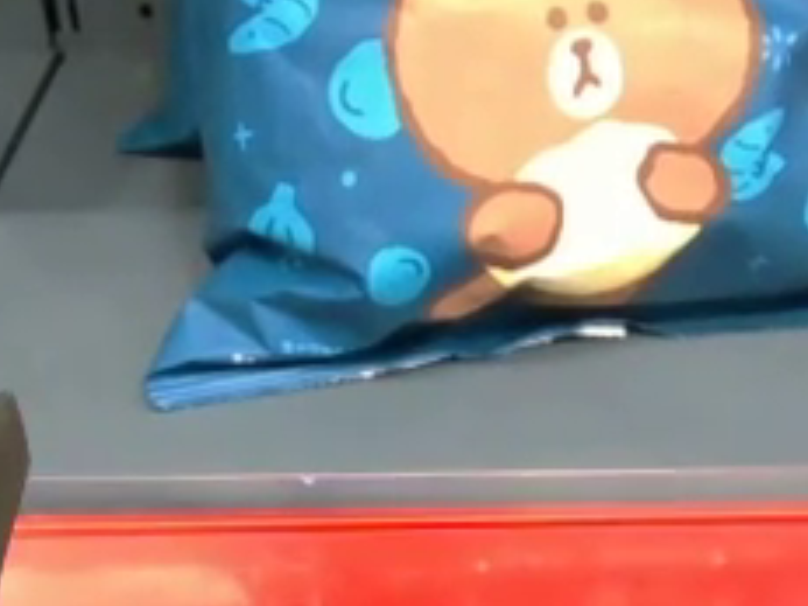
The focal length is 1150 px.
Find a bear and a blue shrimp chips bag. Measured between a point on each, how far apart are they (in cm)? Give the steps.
Bear: at (571, 15), depth ≈ 25.0 cm
Blue shrimp chips bag: at (522, 75), depth ≈ 25.0 cm
Gap across the image ≈ 1.7 cm
Depth gap = 25.0 − 25.0 = 0.0 cm
Total distance = √(gap across the image² + depth gap²) = √(1.7² + 0.0²) = 1.7 cm
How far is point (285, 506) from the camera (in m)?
0.256
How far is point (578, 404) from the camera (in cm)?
27.4
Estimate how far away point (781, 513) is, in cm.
25.8
